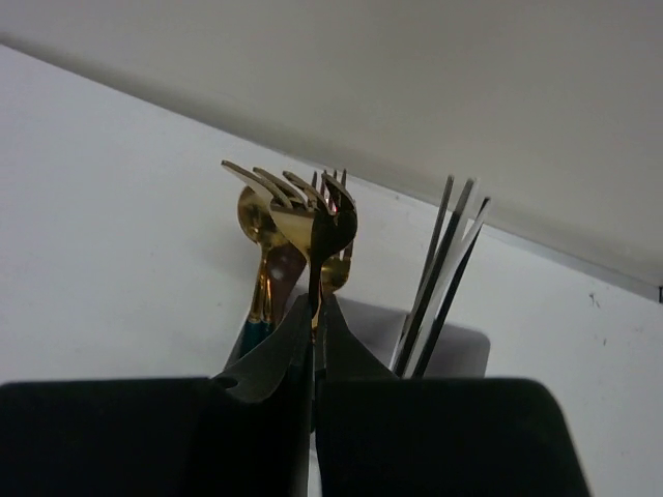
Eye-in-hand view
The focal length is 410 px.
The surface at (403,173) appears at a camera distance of 0.403 metres.
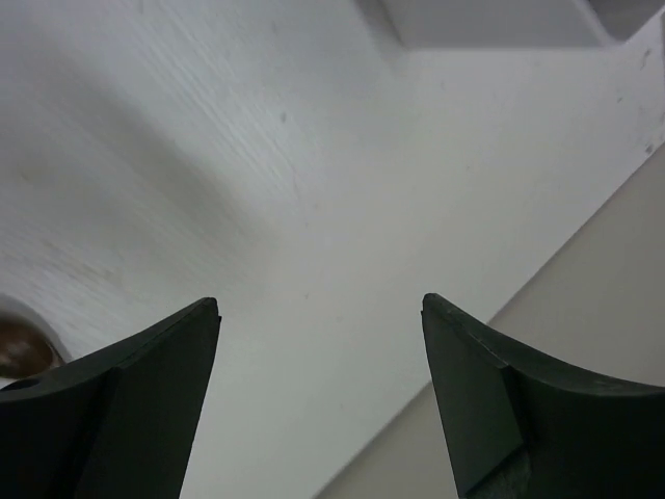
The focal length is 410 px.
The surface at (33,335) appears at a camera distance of 0.217 metres.
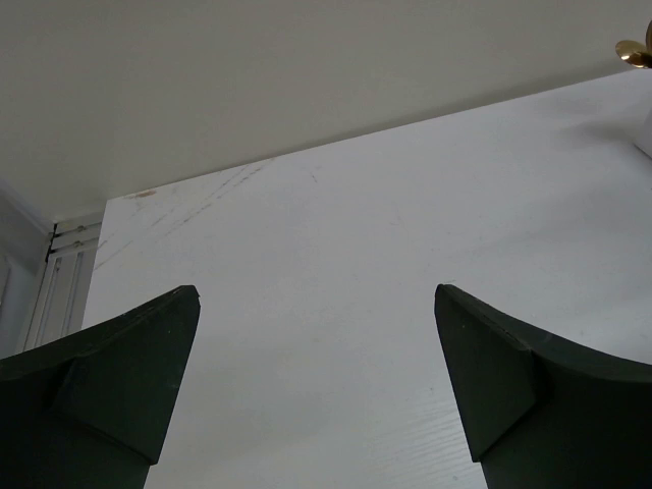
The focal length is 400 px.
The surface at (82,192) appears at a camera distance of 0.548 metres.
